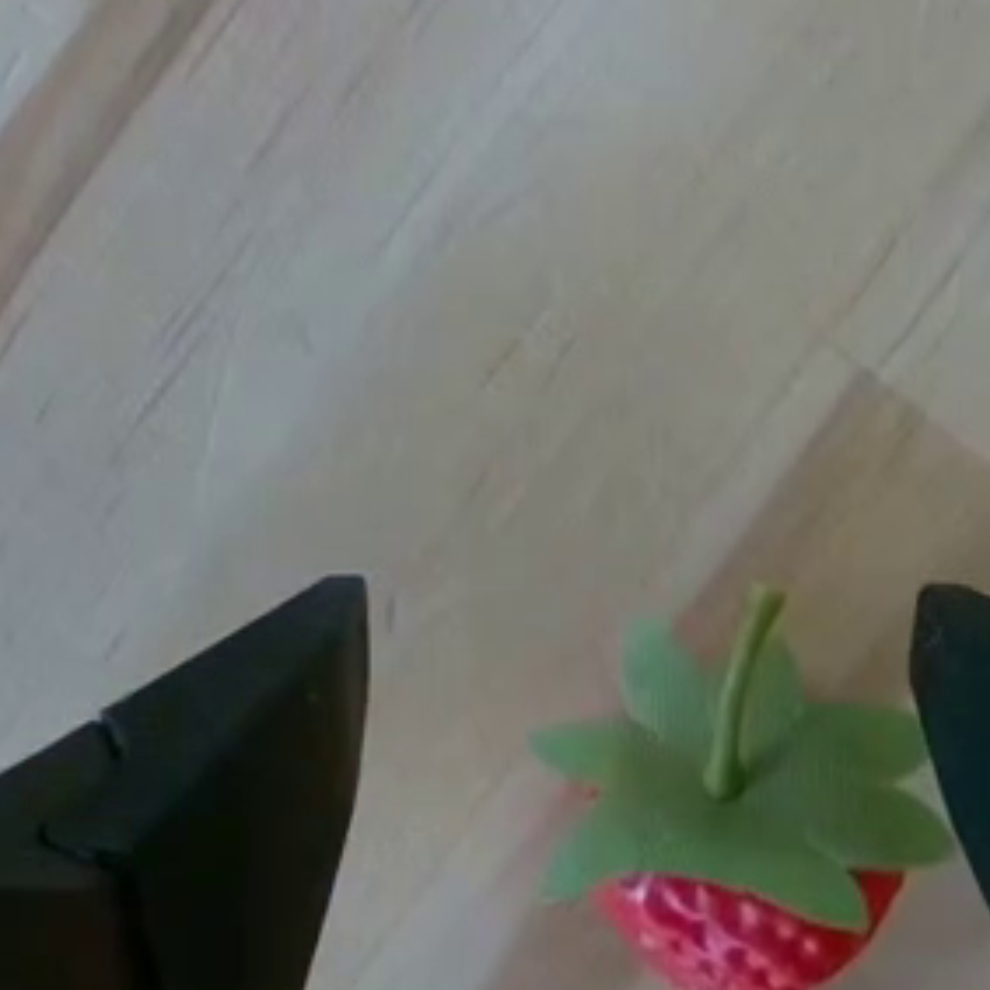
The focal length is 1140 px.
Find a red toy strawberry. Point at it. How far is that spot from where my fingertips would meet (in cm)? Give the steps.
Where the fingertips would meet: at (637, 646), depth ≈ 11.0 cm
Red toy strawberry: at (746, 844), depth ≈ 12.0 cm
Forward = object depth - fingertip depth = 12.0 - 11.0 = 1.0 cm
Right of the fingertips ≈ 1.3 cm
Down from the fingertips ≈ 2.3 cm
Distance = sqrt(forward^2 + right^2 + down^2) = sqrt(1.0^2 + 1.3^2 + 2.3^2) = 2.8 cm
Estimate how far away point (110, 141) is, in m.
0.123
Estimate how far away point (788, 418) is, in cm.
13.3
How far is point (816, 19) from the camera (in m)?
0.130
